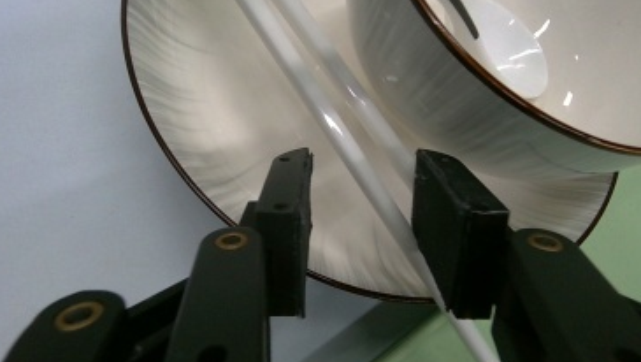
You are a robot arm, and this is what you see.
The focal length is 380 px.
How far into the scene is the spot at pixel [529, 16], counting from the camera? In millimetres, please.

146 millimetres

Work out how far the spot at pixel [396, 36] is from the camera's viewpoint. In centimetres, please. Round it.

9 centimetres

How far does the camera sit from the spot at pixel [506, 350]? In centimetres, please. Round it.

7 centimetres

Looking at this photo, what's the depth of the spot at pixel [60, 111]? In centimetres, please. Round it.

13 centimetres

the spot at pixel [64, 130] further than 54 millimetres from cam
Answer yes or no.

yes

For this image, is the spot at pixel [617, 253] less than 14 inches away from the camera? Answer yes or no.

yes

